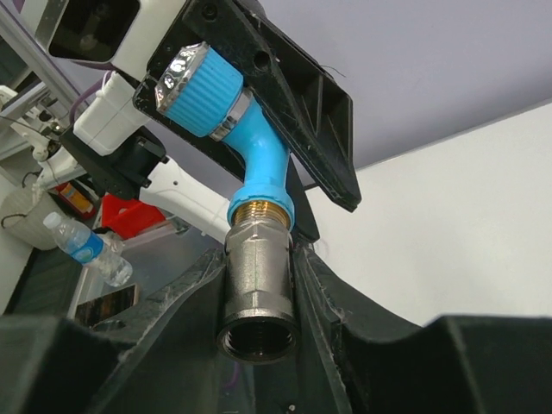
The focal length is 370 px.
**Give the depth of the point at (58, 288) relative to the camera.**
230.6 centimeters

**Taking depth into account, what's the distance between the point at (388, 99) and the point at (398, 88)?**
2.7 centimeters

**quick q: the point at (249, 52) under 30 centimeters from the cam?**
yep

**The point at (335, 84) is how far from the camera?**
20.8 centimeters

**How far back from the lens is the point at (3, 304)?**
226.3 centimeters

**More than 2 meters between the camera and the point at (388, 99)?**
nope

